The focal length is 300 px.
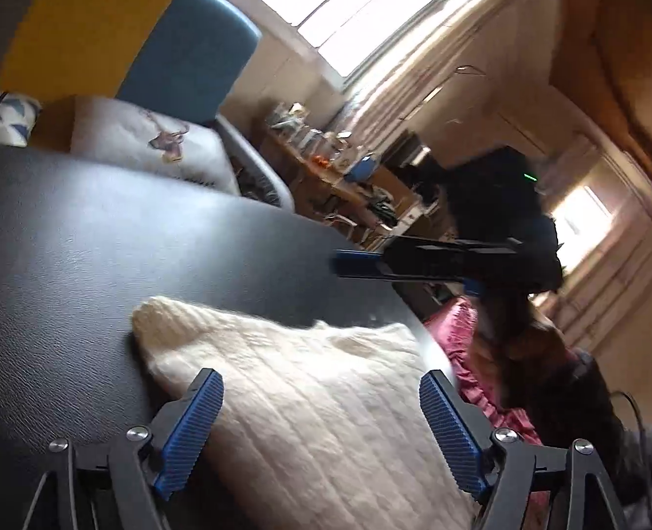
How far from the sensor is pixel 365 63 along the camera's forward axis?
153.1 centimetres

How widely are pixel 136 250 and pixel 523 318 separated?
333mm

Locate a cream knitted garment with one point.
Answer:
[321,435]

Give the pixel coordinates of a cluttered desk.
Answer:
[346, 179]

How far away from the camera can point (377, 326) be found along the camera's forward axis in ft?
1.68

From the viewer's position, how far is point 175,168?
656 mm

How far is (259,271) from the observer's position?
14.87 inches

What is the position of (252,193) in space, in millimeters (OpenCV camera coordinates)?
(-214, -212, 854)

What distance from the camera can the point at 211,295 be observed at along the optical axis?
283mm

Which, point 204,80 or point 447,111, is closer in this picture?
point 204,80

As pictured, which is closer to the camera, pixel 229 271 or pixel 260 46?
pixel 229 271

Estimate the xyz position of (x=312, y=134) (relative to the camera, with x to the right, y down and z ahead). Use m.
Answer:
(-0.061, -0.603, 1.301)

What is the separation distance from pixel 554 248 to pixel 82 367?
324 millimetres

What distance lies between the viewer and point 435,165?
8.404 feet

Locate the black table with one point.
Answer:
[50, 263]

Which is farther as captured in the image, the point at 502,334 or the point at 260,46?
the point at 260,46

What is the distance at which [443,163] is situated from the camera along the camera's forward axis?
9.427ft

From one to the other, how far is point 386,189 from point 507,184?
2.22 meters

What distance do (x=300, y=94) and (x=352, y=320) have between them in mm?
1377

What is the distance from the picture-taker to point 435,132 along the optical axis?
2520 millimetres
